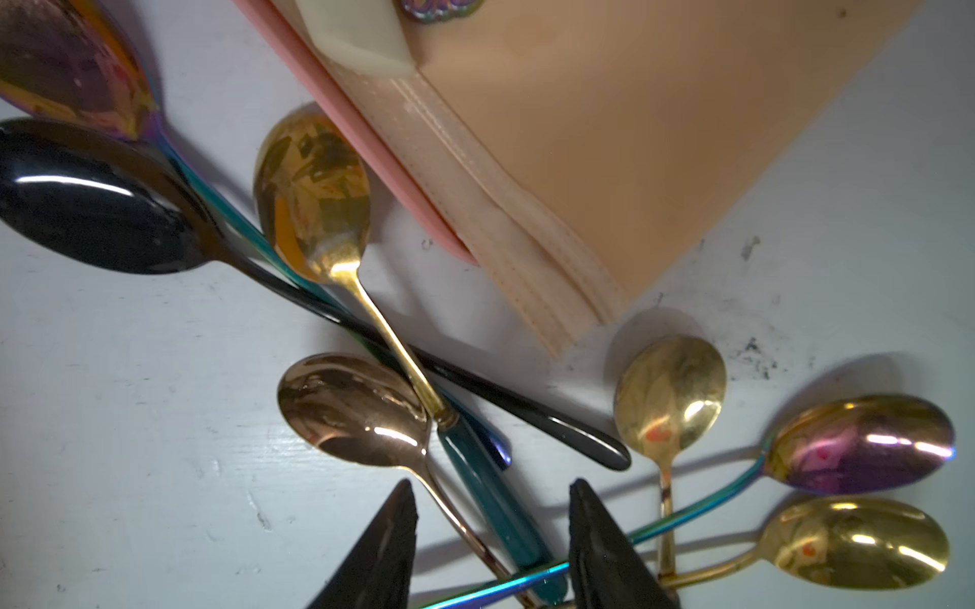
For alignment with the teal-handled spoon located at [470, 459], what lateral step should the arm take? left by 0.006 m
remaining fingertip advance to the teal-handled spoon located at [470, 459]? 0.019 m
